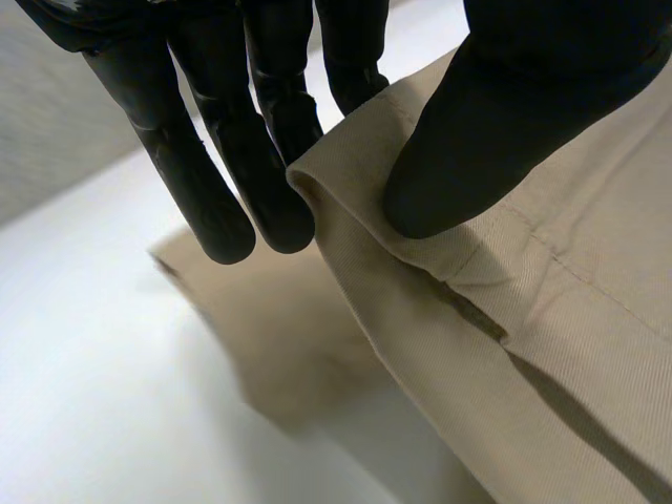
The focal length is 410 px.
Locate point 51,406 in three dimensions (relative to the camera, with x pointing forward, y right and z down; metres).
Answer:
(0.269, -0.188, 0.100)

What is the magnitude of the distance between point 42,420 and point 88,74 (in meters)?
0.522

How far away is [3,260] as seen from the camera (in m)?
0.482

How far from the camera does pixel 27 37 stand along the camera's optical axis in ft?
1.762

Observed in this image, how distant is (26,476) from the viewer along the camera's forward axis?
23.1cm

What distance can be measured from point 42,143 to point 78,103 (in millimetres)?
76

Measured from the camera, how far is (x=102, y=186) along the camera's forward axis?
0.568 metres

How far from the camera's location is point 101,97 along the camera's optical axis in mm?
609

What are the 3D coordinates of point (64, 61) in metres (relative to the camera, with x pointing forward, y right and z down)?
(0.568, -0.379, -0.270)

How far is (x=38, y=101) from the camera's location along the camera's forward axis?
1.858 ft

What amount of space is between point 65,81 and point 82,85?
0.81 inches

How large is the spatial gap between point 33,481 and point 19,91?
540 millimetres

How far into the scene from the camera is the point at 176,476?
8.42 inches

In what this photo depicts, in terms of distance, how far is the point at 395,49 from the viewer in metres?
0.626

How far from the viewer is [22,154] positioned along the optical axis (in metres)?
0.576

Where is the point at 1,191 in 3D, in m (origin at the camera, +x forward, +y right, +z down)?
(0.574, -0.472, -0.090)
